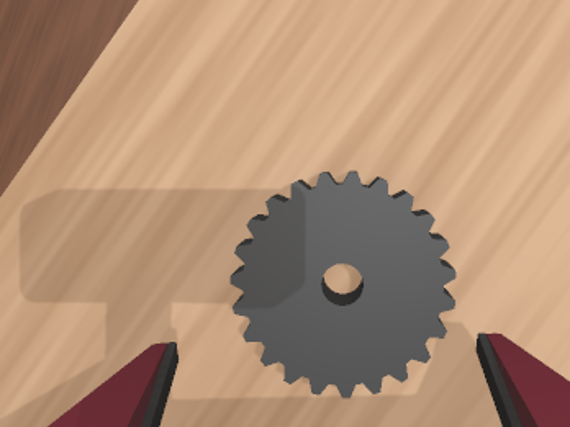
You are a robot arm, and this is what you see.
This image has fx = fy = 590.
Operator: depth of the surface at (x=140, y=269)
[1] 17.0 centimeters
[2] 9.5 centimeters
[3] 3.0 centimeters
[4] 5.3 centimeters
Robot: 1
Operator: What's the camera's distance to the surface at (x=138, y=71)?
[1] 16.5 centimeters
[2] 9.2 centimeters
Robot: 1
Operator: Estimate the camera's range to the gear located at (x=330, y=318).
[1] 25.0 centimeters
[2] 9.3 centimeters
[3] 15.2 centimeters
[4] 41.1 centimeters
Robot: 3
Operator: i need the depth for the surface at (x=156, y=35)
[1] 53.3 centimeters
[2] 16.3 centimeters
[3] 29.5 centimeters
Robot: 2
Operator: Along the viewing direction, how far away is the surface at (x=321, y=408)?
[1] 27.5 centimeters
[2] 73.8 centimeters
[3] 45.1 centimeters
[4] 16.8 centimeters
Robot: 4
